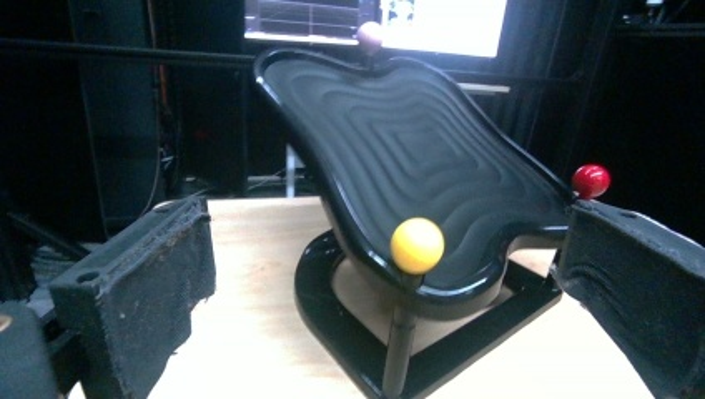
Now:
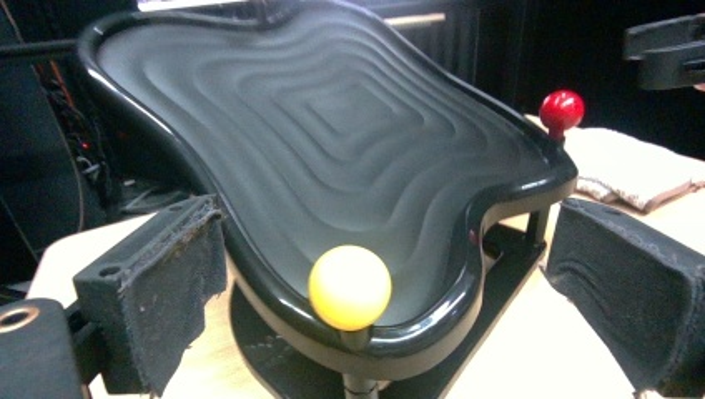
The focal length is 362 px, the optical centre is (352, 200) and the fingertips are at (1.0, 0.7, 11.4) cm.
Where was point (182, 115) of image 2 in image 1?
[310, 124]
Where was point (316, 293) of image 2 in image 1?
[397, 243]
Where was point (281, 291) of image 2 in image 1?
[367, 248]
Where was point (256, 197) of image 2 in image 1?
[355, 188]
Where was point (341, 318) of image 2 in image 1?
[407, 262]
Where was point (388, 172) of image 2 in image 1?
[445, 194]
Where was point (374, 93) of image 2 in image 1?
[443, 137]
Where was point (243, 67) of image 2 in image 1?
[353, 99]
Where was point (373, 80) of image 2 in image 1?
[443, 127]
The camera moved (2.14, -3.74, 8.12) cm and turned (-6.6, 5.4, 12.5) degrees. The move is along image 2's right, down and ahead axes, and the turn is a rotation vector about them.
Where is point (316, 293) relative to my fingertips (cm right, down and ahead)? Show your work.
Match in image 1: (397, 243)
Lens distortion: small
Without the rotation = (397, 243) rotated by (6.6, -5.4, -12.5) degrees = (366, 194)
Disparity in y = 194 - 293 = -99 px
Pixels from centre = 194 - 200 = -6 px
Depth = (focal length * move down - pixels from centre * move ahead) / disparity = (362 * (-3.74) - (-6) * 8.12) / (-99) = (-1353.88 - (-48.72)) / (-99) = -1305.16 / (-99) = 13.2 cm
Right of the camera = (x - centre x) * depth / focal length = (316 - 352) * 13.2 / 362 = -1.3 cm
Down from the camera = (y - centre y) * depth / focal length = (293 - 200) * 13.2 / 362 = 3.4 cm
Offset = (right, down, depth) - fingertips = (-1.3, 3.4, 13.2) - (1.0, 0.7, 11.4) = (-2.3, 2.7, 1.8) cm
Between the fingers? no
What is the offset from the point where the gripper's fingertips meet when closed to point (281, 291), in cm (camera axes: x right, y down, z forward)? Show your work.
Match in image 1: (367, 248)
Lens distortion: small
Without the rotation = (367, 248) rotated by (6.6, -5.4, -12.5) degrees = (339, 206)
Disparity in y = 206 - 291 = -85 px
Pixels from centre = 206 - 200 = 6 px
Depth = (focal length * move down - pixels from centre * move ahead) / disparity = (362 * (-3.74) - 6 * 8.12) / (-85) = (-1353.88 - 48.72) / (-85) = -1402.6 / (-85) = 16.5 cm
Right of the camera = (x - centre x) * depth / focal length = (281 - 352) * 16.5 / 362 = -3.2 cm
Down from the camera = (y - centre y) * depth / focal length = (291 - 200) * 16.5 / 362 = 4.1 cm
Offset = (right, down, depth) - fingertips = (-3.2, 4.1, 16.5) - (1.0, 0.7, 11.4) = (-4.2, 3.4, 5.1) cm
Between the fingers? no
